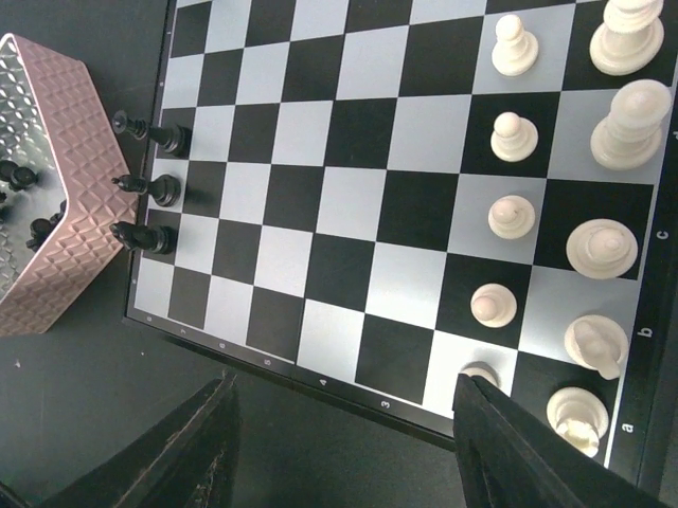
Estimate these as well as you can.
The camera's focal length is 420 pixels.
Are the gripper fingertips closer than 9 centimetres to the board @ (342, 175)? no
